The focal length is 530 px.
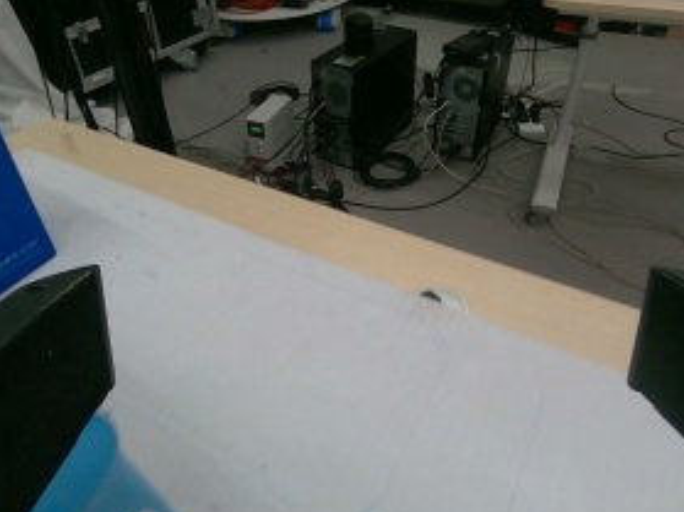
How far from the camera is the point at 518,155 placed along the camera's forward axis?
6.639ft

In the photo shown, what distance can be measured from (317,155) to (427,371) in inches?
68.10

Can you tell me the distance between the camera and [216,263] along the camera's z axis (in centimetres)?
49.7

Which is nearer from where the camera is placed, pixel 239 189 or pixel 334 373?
pixel 334 373

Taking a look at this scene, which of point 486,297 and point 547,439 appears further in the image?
point 486,297

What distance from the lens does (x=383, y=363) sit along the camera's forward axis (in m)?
0.408

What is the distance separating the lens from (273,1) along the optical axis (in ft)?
9.457

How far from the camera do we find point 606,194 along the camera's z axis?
1828 millimetres

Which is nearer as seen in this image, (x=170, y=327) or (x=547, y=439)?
(x=547, y=439)

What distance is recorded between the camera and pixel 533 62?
2.438 metres

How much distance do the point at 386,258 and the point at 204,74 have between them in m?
2.518

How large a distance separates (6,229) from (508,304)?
0.442 meters

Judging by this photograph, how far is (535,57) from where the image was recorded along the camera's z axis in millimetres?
2583

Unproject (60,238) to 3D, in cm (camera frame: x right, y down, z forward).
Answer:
(-28.7, -1.7, 52.8)

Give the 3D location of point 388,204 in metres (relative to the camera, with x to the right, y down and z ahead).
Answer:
(0.157, -0.176, 1.833)

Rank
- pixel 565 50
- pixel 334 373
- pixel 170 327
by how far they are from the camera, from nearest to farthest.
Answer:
1. pixel 334 373
2. pixel 170 327
3. pixel 565 50

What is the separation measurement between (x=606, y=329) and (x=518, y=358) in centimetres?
9.2

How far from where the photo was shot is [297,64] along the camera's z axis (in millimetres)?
2764

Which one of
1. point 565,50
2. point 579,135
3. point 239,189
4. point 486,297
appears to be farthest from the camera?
point 565,50

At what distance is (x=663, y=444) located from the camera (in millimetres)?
355

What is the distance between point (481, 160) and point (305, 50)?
1.397 m

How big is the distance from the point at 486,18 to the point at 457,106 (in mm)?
1326

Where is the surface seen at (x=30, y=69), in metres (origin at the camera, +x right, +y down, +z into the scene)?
(-0.807, -0.483, 1.336)
